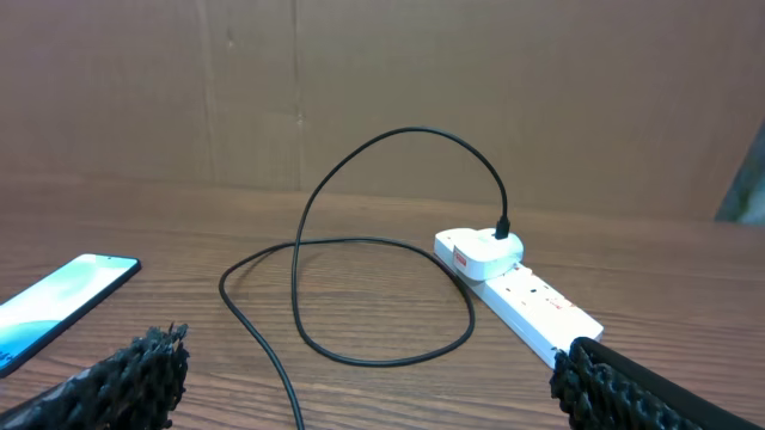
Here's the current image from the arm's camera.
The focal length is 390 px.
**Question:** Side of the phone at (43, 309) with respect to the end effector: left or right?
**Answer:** left

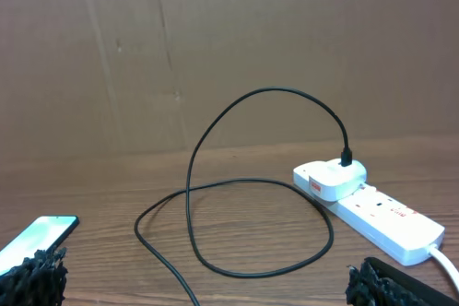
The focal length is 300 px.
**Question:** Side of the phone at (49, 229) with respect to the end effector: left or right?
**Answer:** left

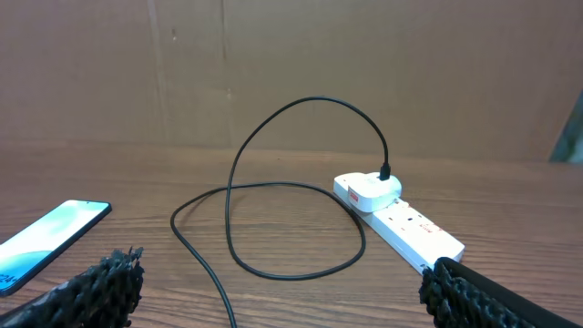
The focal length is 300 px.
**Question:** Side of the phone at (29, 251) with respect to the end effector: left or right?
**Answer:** left

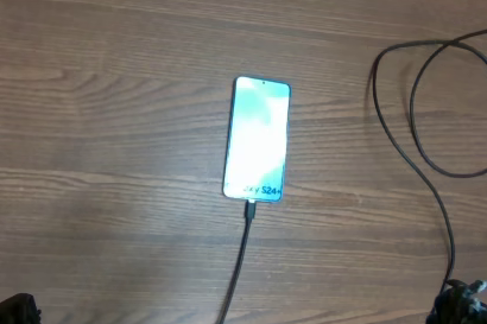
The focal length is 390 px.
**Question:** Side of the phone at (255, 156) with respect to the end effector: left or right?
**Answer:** right

